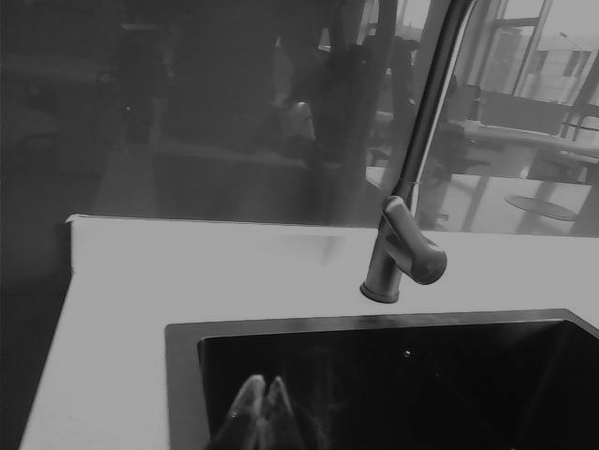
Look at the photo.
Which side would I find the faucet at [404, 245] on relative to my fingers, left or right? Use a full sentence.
Horizontally, the faucet at [404, 245] is offset from the gripper to the right.

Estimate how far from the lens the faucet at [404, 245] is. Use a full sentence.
The estimated depth of the faucet at [404, 245] from the camera is 401 mm.

